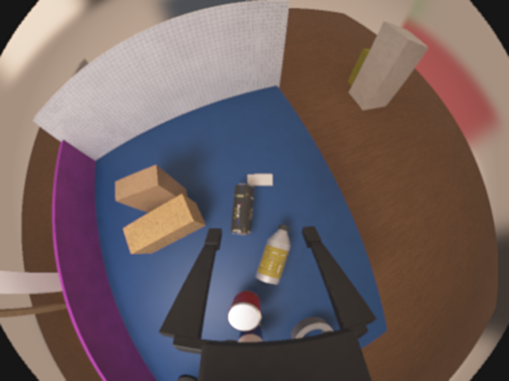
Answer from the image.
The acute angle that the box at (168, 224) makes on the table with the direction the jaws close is 28°.
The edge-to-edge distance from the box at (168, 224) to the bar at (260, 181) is 15.9 cm.
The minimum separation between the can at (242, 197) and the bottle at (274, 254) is 4.7 cm.
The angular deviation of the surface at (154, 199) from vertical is 0°.
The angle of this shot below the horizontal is 74°.
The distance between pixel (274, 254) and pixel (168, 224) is 26.3 cm.
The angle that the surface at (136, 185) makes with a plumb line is 90°.
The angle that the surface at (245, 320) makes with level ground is 0°.
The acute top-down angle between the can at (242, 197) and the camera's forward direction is 6°.
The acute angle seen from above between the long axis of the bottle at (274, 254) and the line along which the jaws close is 71°.
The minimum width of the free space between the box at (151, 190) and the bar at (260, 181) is 18.3 cm.
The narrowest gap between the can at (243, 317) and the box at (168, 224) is 21.1 cm.
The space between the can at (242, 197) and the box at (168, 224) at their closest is 7.6 cm.
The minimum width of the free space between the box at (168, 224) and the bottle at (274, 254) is 17.5 cm.
